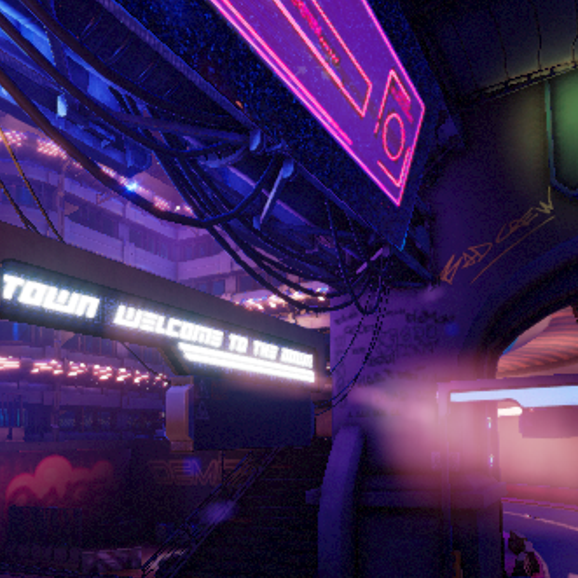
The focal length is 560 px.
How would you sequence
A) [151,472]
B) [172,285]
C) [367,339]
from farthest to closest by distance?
[151,472], [367,339], [172,285]

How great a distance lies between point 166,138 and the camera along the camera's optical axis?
32.1 feet

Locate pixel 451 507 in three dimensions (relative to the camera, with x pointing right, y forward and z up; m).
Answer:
(4.98, 15.84, -6.69)

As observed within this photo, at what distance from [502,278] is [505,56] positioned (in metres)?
6.11

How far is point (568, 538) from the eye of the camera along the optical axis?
2819 centimetres

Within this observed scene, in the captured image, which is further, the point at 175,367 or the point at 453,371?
the point at 453,371

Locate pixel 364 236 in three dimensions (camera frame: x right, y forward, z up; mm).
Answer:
(1890, 13958, 1170)

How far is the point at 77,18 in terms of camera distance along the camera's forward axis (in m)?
7.95

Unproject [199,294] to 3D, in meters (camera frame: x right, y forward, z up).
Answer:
(-0.90, 6.03, -0.11)

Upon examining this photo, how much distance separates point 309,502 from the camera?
59.9 ft

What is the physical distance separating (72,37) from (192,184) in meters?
3.36

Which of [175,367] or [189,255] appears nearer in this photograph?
[175,367]

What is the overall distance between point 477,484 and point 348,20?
1324 centimetres

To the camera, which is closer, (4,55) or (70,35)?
(70,35)

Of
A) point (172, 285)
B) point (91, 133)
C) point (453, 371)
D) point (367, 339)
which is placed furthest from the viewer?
point (367, 339)

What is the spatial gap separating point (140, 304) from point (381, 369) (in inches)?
572

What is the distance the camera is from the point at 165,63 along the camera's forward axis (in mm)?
8984

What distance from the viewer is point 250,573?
20.3 m

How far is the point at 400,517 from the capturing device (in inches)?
662

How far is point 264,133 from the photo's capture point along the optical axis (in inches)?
389

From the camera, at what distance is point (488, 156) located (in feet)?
61.6

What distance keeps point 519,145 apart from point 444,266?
14.4 feet

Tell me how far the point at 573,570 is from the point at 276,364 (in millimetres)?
21849
